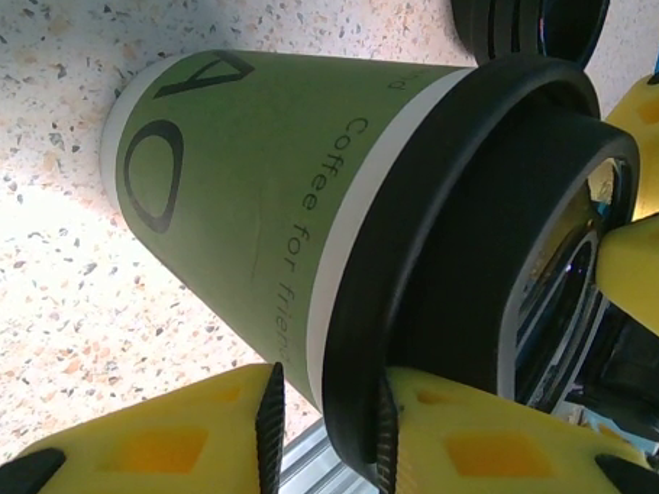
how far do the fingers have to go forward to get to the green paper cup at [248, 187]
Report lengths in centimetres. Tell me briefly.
About 2.4cm along the axis.
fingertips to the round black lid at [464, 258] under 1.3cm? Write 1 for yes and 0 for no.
0
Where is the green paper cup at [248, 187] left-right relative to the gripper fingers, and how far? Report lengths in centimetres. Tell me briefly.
1.4cm left, roughly.
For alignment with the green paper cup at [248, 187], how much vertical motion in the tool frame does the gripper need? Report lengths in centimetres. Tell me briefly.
Estimate: 2.6cm up.
